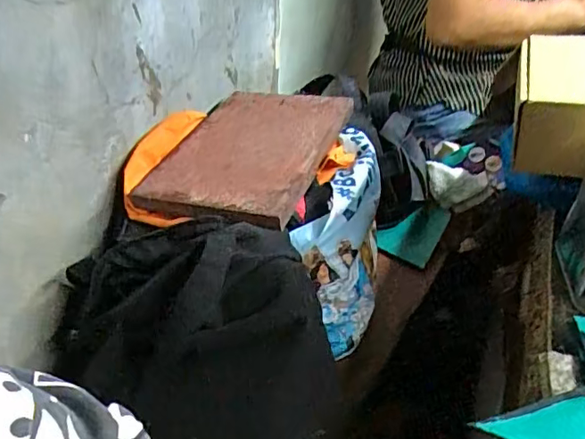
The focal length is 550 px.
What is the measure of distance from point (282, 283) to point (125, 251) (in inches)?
6.76

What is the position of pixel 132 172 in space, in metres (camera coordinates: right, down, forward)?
(-0.186, -0.054, 0.643)

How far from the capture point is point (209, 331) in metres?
0.501

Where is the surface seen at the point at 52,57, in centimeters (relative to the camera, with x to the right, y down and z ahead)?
(-23.4, -15.8, 54.0)

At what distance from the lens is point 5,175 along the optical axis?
510mm

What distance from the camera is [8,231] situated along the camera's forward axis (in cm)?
53.6

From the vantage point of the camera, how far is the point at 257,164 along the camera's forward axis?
0.627 m

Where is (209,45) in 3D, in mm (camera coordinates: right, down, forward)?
(-110, -228, 729)

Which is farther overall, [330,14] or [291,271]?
[330,14]

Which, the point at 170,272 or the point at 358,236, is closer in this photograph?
the point at 170,272

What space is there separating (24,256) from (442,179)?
62.0cm

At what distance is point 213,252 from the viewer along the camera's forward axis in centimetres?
50.9

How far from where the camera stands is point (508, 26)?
3.344ft

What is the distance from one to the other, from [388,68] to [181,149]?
0.589 metres

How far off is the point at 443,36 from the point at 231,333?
736mm

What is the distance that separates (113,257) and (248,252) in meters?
0.149

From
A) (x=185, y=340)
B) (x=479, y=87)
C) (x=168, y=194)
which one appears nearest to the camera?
(x=185, y=340)

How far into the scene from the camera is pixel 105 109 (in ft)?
2.042

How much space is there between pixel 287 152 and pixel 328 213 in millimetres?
94

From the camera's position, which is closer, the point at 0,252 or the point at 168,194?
the point at 0,252

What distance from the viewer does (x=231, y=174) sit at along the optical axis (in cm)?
62.4

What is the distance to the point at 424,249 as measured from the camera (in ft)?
2.754

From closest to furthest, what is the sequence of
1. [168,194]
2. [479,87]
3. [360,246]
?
[168,194], [360,246], [479,87]
